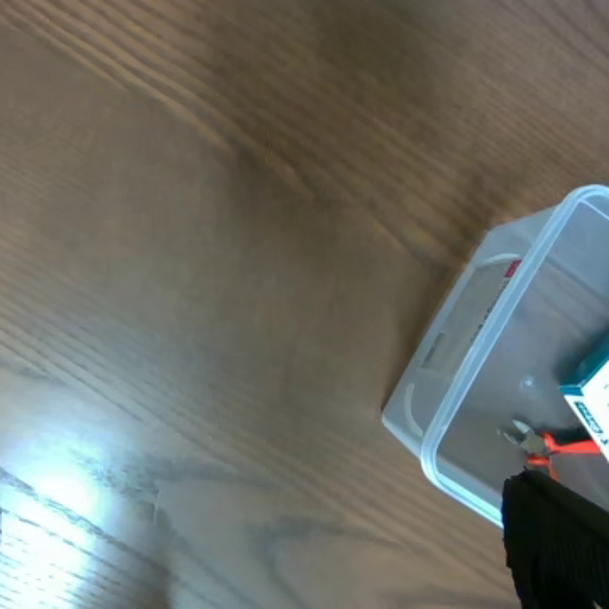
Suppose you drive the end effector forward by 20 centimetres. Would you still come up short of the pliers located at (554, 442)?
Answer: Yes.
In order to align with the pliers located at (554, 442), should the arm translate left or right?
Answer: Right.
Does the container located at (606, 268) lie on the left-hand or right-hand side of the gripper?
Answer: Right.
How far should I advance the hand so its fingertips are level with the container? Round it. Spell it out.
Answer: Thirty centimetres.
